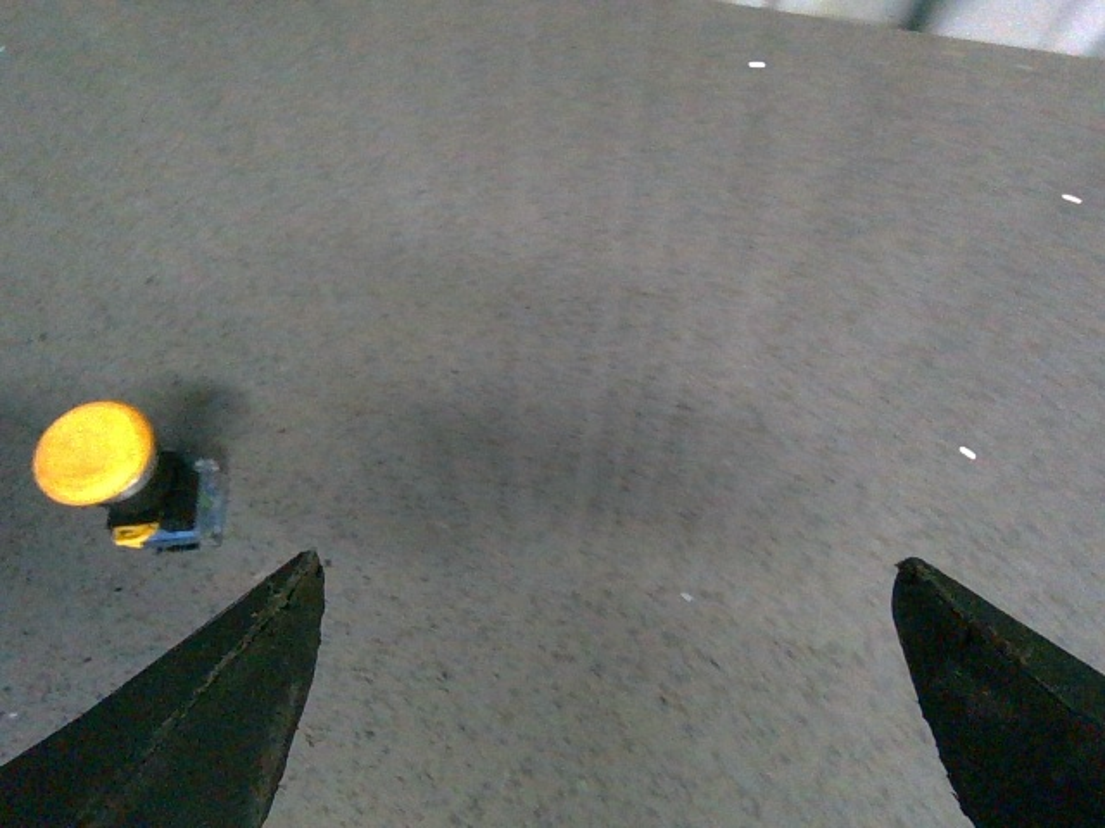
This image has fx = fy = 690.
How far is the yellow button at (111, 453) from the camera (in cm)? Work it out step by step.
True size ≈ 3.8 cm
Opposite edges: (35, 453), (154, 453)
Apparent size = 154 - 35 = 119 px
Distance = focal length × true size / apparent size = 690 × 3.8 / 119 = 22.0 cm
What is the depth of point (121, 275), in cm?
35.1
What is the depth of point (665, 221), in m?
0.37
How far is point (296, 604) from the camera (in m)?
0.09
